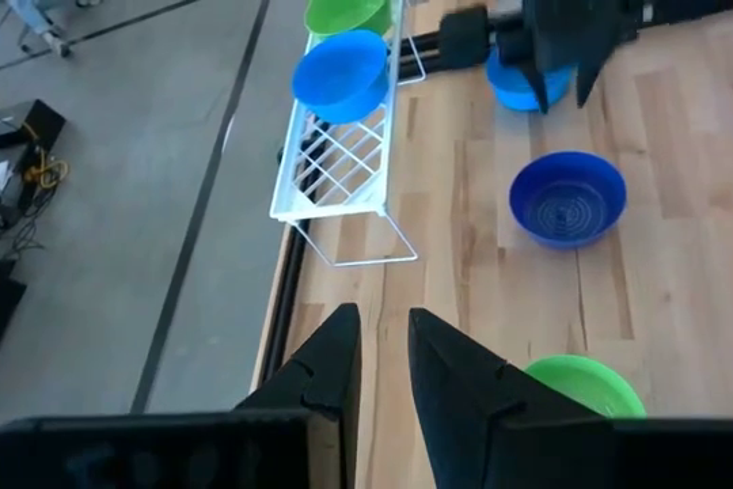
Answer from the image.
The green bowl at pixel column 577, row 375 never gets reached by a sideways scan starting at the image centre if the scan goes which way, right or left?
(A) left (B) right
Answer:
A
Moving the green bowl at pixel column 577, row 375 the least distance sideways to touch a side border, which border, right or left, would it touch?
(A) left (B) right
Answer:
B
